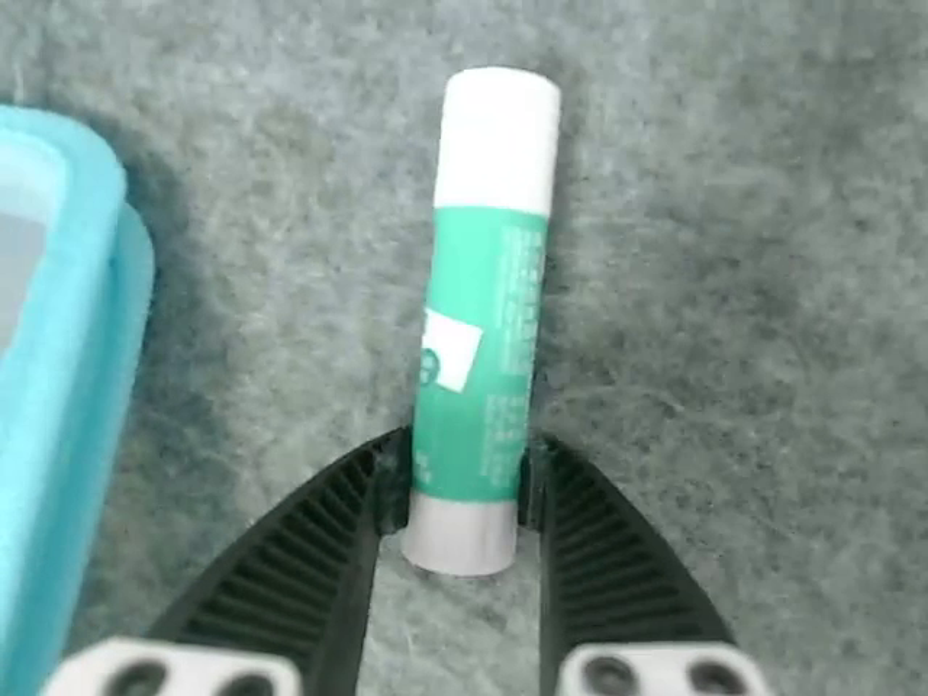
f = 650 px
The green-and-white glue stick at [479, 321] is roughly 2 centimeters across.
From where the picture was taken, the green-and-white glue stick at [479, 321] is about 11 centimeters away.
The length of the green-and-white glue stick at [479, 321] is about 8 centimeters.
